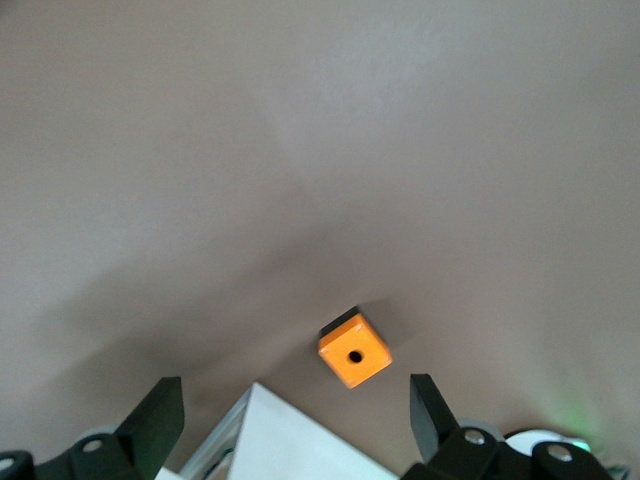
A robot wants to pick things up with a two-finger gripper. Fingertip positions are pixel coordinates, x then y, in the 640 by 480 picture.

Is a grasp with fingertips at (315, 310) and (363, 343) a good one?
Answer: No

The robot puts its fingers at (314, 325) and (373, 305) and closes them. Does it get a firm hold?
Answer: No

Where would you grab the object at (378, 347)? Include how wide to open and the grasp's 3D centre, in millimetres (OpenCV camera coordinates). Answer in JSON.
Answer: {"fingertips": [[317, 343], [373, 320]], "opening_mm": 90, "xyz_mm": [33, 132, 565]}

